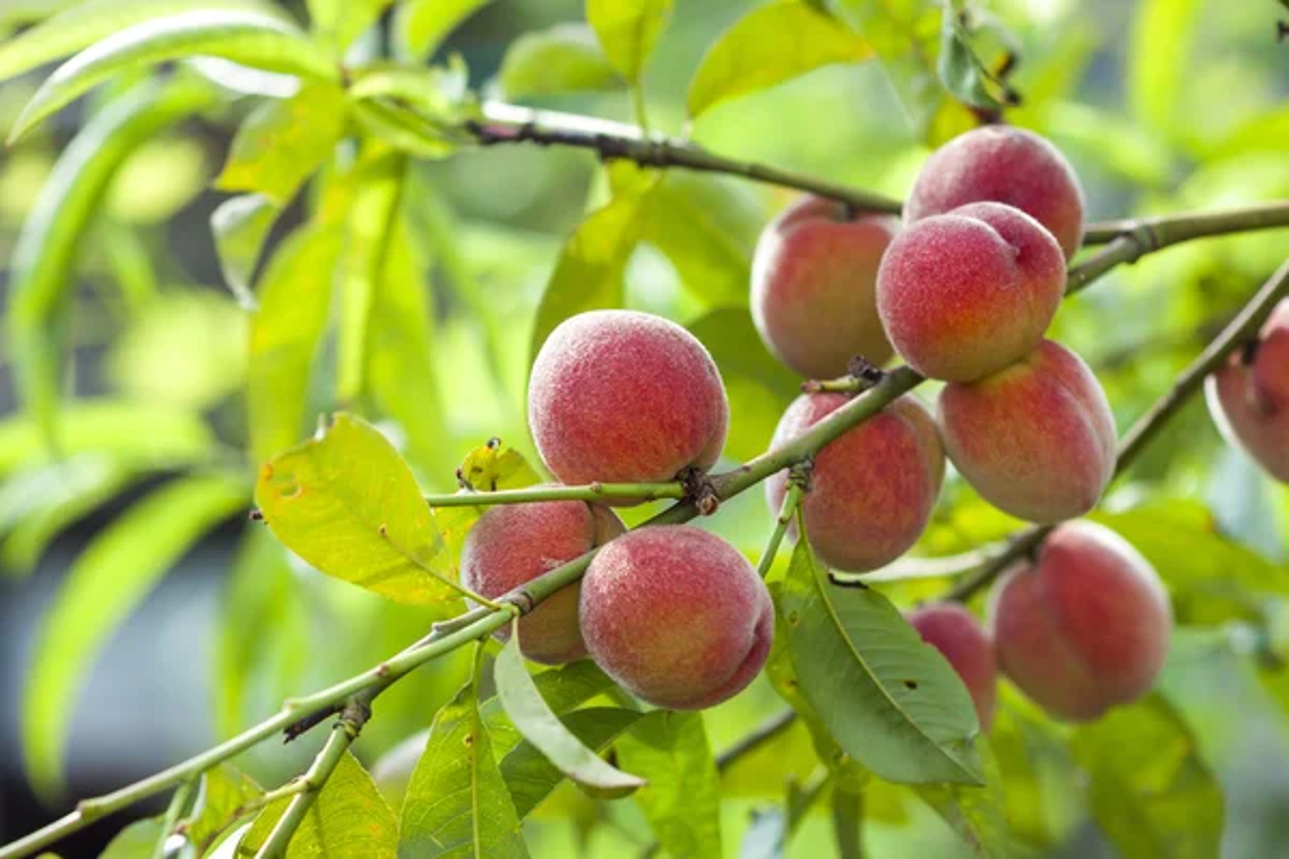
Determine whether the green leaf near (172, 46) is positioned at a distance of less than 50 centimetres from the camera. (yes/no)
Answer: no
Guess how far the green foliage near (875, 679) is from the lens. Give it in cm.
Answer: Looks like 63.2 centimetres.
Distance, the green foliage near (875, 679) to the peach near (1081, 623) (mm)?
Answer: Straight line: 150 millimetres.
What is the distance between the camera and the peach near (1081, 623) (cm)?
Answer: It's about 75.8 centimetres away.
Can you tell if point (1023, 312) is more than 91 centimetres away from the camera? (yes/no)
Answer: no
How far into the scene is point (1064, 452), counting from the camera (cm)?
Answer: It's 65.3 centimetres away.
